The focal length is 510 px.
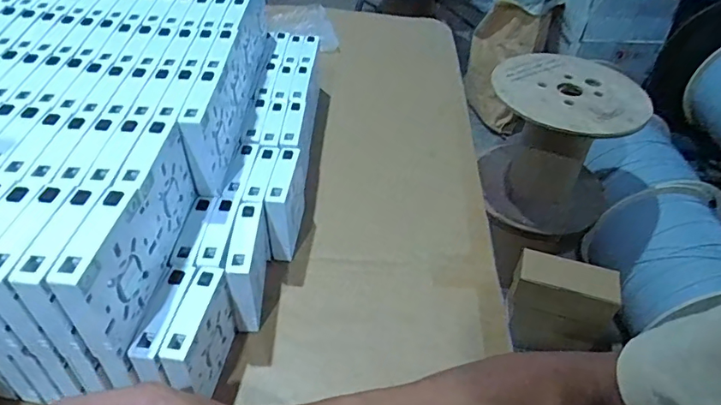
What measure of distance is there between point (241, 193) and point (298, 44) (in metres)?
0.30

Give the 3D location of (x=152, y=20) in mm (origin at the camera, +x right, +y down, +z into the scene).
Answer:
(-228, -200, 561)

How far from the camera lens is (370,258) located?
55.1 cm

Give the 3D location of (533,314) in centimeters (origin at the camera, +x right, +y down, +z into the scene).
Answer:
(39.5, 25.6, 116.0)

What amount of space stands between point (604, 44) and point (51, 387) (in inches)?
75.28

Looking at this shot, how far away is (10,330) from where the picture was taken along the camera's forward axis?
0.34 metres

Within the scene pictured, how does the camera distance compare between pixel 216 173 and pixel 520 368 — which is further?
pixel 216 173

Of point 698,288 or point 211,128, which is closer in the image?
point 211,128

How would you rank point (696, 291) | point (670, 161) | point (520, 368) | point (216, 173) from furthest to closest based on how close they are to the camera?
point (670, 161), point (696, 291), point (216, 173), point (520, 368)

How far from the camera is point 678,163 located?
1.38 meters

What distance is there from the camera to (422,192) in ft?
1.99

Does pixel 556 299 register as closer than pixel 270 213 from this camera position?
No

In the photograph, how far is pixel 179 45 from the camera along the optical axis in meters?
0.52

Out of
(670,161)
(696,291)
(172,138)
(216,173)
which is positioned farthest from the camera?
(670,161)

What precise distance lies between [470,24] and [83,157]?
2.67 m

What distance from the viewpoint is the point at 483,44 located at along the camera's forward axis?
1.93m

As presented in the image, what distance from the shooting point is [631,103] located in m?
1.11

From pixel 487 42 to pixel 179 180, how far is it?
1.70m

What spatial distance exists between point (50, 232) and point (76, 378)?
126 millimetres

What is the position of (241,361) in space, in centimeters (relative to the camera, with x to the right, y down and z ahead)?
(-10.6, 14.2, 45.6)

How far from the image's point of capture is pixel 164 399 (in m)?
0.30

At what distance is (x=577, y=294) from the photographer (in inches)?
43.63

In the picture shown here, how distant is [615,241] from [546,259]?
0.20m
